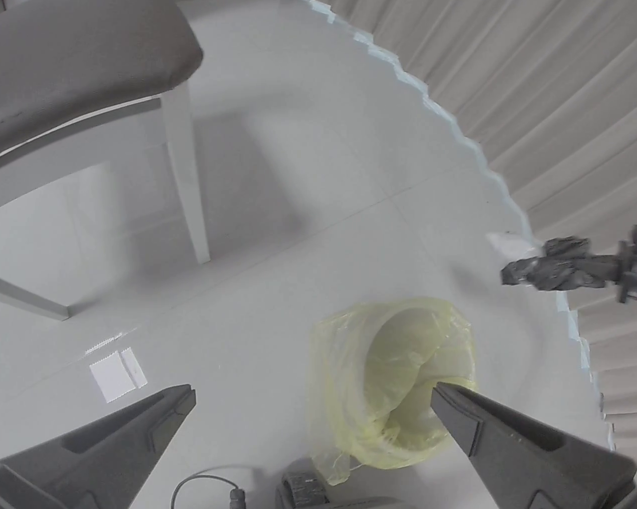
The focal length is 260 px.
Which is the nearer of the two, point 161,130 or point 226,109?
point 161,130

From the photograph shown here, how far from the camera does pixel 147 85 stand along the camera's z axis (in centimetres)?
13.6

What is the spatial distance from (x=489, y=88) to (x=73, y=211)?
1.550 metres

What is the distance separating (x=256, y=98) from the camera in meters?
0.757

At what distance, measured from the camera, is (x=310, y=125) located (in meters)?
0.782

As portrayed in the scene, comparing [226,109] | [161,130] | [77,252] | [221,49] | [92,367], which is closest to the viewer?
[161,130]

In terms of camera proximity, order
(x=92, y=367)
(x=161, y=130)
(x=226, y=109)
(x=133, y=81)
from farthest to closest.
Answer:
(x=226, y=109), (x=92, y=367), (x=161, y=130), (x=133, y=81)

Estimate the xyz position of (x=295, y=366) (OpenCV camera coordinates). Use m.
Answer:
(-0.047, 0.233, 0.510)

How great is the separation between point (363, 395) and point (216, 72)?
1.019 metres

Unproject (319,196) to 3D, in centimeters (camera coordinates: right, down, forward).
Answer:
(0.3, -15.6, 68.6)

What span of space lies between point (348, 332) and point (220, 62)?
3.293 ft

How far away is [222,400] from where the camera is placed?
440mm

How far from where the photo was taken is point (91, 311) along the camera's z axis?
15.95 inches

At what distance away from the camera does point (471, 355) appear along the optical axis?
0.378m

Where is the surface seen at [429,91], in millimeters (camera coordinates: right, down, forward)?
(553, -801, 1106)

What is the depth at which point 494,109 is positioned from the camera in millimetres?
922

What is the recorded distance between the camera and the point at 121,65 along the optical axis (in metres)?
0.123

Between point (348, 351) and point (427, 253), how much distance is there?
51.7cm

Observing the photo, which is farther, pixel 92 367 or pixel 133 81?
pixel 92 367

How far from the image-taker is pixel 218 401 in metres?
0.436

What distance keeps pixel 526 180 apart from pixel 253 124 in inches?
44.65

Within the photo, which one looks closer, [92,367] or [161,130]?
[161,130]

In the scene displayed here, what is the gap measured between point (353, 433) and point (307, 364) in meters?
0.244
